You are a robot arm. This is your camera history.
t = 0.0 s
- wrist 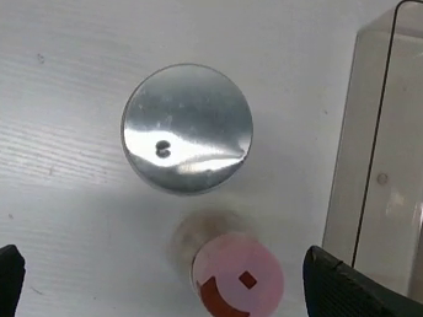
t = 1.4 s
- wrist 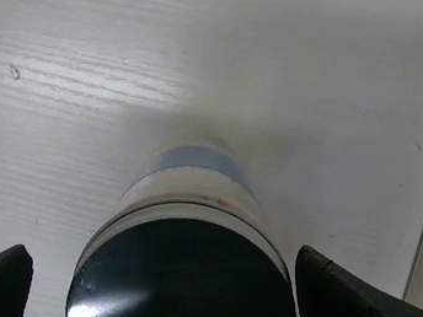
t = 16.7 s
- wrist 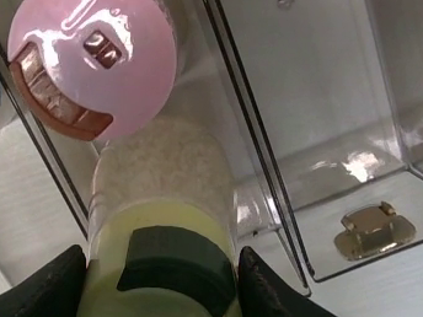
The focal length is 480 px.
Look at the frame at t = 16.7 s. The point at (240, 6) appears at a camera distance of 0.241 m.
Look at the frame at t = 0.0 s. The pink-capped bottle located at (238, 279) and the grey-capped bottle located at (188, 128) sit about 0.093 m from each other.
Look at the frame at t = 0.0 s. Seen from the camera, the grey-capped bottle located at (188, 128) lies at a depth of 0.212 m.
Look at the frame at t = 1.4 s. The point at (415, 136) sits 0.260 m from the camera.
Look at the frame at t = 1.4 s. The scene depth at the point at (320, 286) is 0.121 m.
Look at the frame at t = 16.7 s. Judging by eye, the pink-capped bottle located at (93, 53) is 0.131 m from the camera.
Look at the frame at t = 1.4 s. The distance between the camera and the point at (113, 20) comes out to 0.248 m.
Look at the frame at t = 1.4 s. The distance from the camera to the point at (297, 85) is 0.255 m.
